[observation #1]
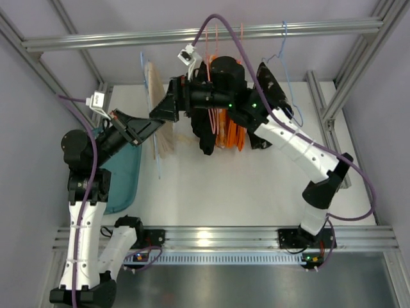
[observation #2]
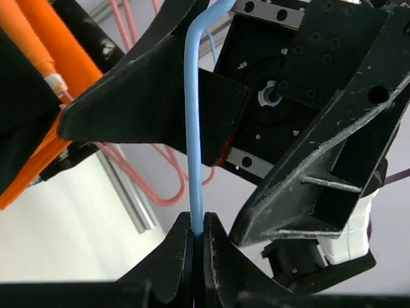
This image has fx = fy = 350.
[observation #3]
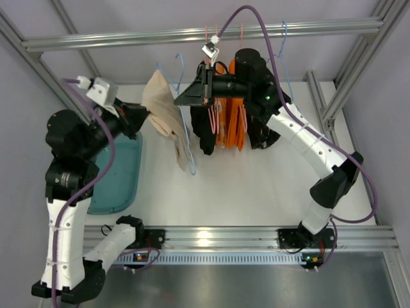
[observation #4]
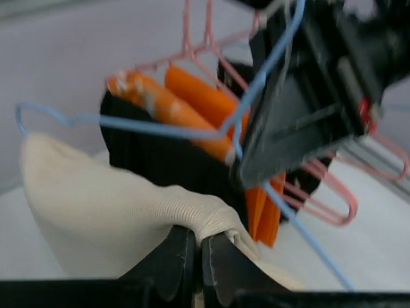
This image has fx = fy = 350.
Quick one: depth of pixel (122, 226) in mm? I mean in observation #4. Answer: Pixel (122, 226) sits 147 mm from the camera.
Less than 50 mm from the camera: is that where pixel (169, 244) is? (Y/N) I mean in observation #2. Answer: N
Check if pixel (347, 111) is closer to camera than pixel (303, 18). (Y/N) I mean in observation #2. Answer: Y
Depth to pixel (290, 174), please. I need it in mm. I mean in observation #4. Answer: In camera coordinates, pixel (290, 174) has a depth of 527 mm.
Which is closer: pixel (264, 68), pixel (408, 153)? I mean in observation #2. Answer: In the comparison between pixel (264, 68) and pixel (408, 153), the closer to the camera is pixel (264, 68).
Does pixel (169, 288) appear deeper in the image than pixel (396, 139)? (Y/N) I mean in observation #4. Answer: N
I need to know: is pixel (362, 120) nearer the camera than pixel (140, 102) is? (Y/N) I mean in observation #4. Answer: Y
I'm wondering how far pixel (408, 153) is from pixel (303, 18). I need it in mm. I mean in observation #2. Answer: Between pixel (303, 18) and pixel (408, 153), the distance is 743 mm.
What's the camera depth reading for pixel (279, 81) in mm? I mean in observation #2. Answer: The estimated depth of pixel (279, 81) from the camera is 185 mm.
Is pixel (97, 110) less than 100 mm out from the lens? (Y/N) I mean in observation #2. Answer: N
